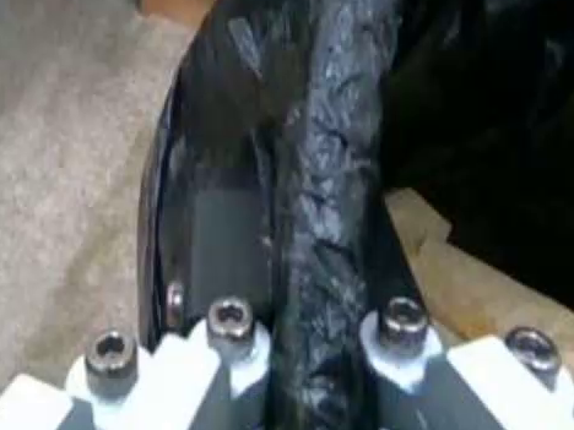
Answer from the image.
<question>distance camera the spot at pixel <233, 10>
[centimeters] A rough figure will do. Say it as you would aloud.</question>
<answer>Fourteen centimetres.</answer>
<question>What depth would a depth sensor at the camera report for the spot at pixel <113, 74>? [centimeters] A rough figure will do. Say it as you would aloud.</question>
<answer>Seventy-four centimetres.</answer>
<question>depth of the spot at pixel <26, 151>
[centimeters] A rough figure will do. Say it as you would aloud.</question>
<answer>Sixty-two centimetres.</answer>
